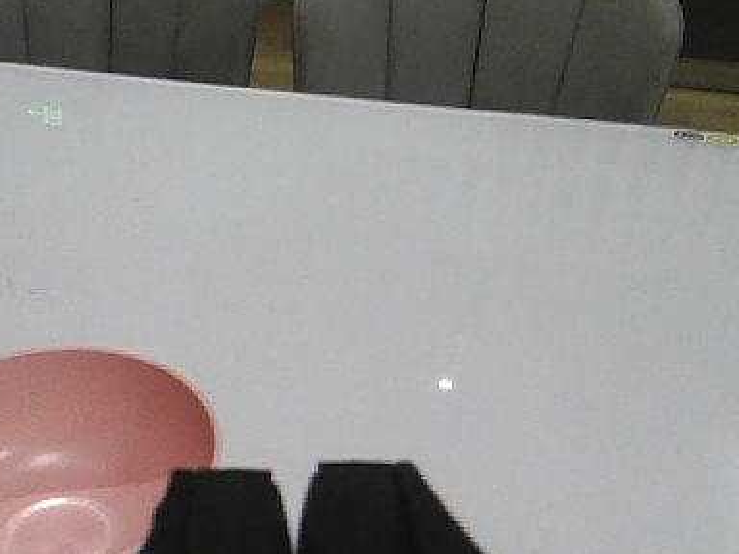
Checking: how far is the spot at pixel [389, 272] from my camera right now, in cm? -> 61.9 cm
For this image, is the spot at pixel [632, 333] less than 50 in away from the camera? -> Yes
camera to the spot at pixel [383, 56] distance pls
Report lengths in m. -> 1.282 m
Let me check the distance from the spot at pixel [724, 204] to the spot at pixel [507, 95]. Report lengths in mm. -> 595 mm
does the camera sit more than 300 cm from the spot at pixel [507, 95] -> No
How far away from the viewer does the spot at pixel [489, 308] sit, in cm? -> 59.0 cm
